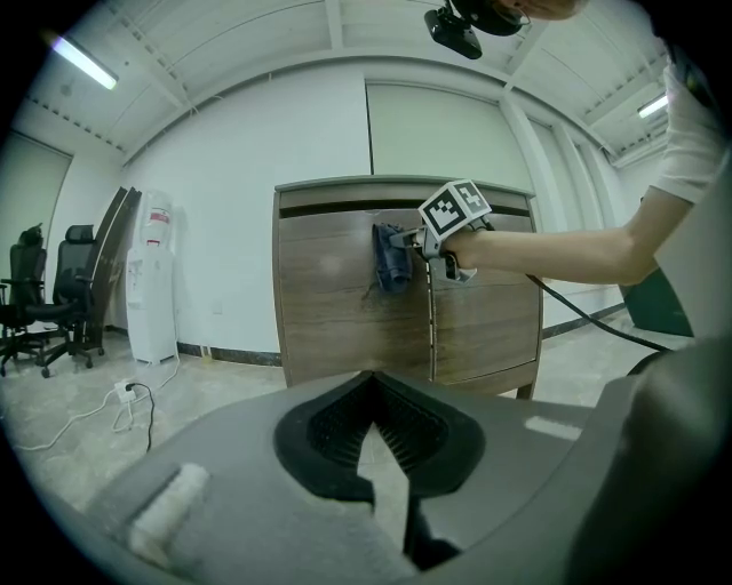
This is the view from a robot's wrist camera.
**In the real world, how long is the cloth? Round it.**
0.15 m

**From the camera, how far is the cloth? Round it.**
0.37 m

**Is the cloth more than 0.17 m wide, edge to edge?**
No

